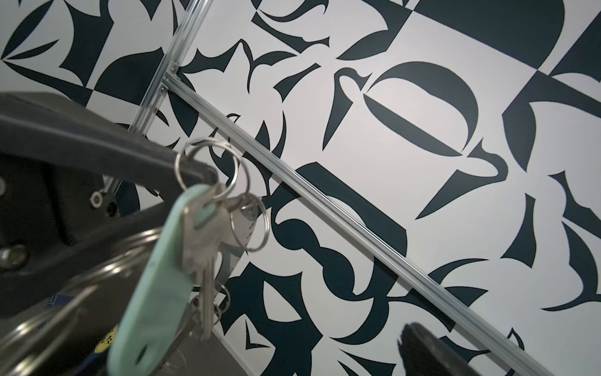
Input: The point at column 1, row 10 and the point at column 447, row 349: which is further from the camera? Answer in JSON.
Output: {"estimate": "point at column 1, row 10"}
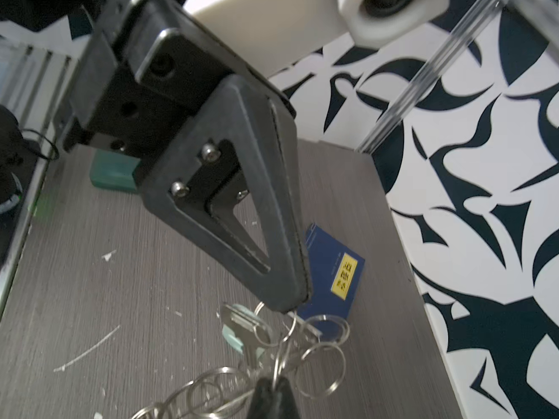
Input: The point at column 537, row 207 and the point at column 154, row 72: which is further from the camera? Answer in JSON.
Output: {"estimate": "point at column 537, row 207"}
